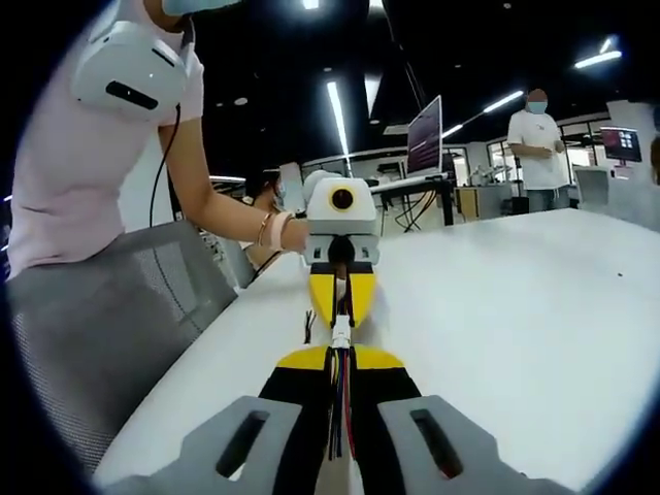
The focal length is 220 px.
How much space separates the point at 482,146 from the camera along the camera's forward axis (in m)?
4.621

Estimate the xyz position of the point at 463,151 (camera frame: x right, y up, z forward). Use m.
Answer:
(3.460, 2.720, 4.760)

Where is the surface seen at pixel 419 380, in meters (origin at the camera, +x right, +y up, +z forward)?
(0.058, -0.091, 0.125)

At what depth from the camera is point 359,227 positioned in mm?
240

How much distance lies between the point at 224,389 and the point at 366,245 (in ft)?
0.646

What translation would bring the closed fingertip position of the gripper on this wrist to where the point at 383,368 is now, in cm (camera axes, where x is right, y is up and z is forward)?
(0.8, 0.6, -4.7)

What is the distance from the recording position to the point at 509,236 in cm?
37.5

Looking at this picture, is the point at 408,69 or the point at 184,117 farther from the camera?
the point at 408,69

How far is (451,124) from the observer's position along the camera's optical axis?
4.243 meters

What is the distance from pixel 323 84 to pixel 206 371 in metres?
3.346

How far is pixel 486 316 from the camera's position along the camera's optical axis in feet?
0.555

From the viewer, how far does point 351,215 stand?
0.765 ft

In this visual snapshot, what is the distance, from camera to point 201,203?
12.69 inches

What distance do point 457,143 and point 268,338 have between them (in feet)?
20.945

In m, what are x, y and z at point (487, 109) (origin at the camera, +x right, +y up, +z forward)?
(3.215, 3.011, 3.068)

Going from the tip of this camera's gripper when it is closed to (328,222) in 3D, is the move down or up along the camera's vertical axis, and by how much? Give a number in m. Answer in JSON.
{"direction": "up", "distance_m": 0.087}

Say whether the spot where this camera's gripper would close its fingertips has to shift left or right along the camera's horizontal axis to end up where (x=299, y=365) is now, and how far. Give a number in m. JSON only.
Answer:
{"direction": "left", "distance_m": 0.028}

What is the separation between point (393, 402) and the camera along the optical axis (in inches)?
2.13

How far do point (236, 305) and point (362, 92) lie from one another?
12.252ft

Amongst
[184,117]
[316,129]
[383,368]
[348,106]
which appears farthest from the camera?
[316,129]

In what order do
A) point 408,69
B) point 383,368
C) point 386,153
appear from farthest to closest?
point 386,153, point 408,69, point 383,368

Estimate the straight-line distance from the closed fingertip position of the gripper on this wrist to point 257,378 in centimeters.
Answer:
9.7

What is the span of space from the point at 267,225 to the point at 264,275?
0.515 ft

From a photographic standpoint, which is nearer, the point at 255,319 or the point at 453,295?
the point at 453,295

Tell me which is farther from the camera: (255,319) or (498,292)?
(255,319)

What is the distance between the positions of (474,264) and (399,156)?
222.85 inches

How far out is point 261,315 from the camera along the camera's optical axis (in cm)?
27.1
